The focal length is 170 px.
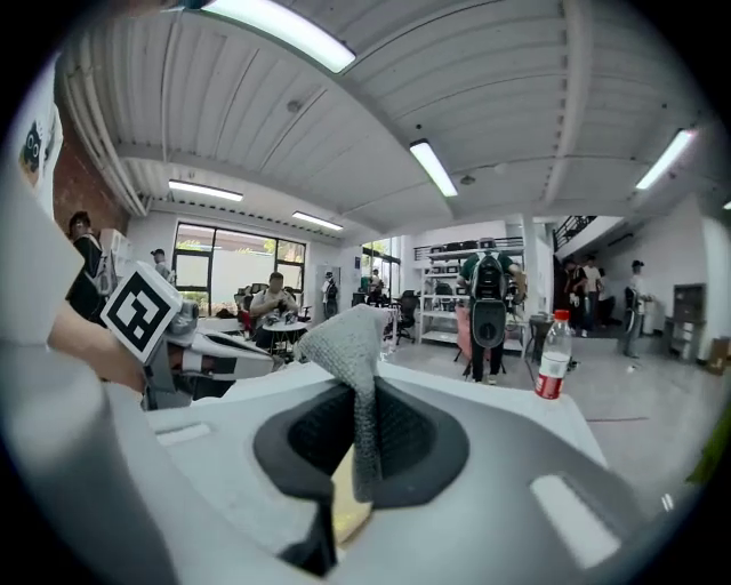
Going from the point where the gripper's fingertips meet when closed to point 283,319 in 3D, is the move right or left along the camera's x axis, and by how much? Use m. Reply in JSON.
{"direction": "left", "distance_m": 1.048}

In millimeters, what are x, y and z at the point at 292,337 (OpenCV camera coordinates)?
(-1012, 634, 2220)

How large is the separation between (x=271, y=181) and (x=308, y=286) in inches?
124.21

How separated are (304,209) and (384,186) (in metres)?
1.999

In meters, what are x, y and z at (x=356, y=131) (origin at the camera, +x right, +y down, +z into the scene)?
(-0.115, -1.906, 1.616)

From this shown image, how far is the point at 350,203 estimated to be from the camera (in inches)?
134.58

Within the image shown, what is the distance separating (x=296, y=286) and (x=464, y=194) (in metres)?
4.927

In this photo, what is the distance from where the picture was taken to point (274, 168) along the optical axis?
7.152 ft

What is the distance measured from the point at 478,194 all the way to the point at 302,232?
15.115 feet

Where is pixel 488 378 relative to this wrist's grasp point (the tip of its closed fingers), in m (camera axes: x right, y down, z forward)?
(1.431, 0.969, 1.536)

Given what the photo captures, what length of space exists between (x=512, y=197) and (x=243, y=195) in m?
5.397

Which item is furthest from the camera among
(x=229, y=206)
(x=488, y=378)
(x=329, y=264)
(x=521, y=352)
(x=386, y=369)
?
(x=329, y=264)

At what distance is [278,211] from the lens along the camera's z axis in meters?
3.696

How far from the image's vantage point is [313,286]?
503.8cm

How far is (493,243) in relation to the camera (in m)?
2.823

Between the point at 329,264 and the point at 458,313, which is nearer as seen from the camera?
the point at 458,313

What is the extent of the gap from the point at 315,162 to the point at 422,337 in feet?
12.385

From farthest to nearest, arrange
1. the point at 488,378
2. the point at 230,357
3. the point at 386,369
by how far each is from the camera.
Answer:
the point at 488,378, the point at 386,369, the point at 230,357

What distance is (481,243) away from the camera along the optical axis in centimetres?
298.9

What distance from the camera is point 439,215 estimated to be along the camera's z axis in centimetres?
372.7

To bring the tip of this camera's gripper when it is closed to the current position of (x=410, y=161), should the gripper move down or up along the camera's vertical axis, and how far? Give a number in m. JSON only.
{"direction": "up", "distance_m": 1.894}

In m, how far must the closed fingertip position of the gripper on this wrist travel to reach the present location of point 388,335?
4.230

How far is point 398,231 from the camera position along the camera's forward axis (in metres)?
4.584

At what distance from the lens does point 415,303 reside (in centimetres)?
388.5

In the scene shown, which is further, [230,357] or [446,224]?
[446,224]

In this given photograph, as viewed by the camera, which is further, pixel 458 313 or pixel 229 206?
pixel 229 206

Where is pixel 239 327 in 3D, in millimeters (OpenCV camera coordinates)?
(-2942, 828, 3411)
